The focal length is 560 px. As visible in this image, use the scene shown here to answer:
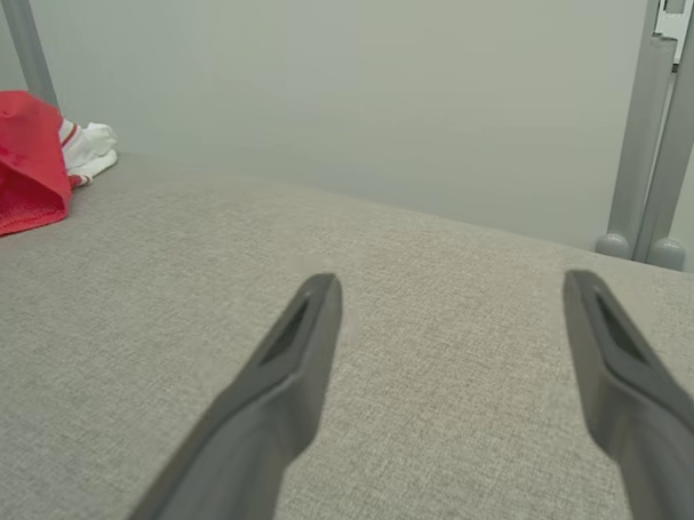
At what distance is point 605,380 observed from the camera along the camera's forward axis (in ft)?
0.261

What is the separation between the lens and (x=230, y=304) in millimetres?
298

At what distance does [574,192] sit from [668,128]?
0.372 feet

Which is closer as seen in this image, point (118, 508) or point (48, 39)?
point (118, 508)

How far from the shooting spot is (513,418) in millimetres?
217

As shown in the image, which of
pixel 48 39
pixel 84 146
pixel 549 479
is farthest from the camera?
pixel 48 39

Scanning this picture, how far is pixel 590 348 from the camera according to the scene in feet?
0.287

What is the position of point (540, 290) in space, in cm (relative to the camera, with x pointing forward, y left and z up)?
(29.7, -10.6, -1.7)

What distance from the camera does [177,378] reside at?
254 millimetres

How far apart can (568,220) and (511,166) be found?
0.088 meters

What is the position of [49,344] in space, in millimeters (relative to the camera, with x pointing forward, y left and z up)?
(281, 135, -39)

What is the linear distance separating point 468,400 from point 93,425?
14.8 centimetres

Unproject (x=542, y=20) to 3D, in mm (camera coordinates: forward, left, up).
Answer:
(515, -188, 233)

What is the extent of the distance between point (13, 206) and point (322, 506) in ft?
1.036

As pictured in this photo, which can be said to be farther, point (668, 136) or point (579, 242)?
point (579, 242)

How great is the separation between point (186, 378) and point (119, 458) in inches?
1.66

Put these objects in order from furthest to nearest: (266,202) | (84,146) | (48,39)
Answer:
1. (48,39)
2. (84,146)
3. (266,202)

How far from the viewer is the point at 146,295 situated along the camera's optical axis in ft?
1.018

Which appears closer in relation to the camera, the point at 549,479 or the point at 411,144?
the point at 549,479

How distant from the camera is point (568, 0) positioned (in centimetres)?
49.5

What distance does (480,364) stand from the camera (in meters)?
0.245

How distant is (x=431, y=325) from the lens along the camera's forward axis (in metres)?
0.272

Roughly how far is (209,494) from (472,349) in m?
0.200
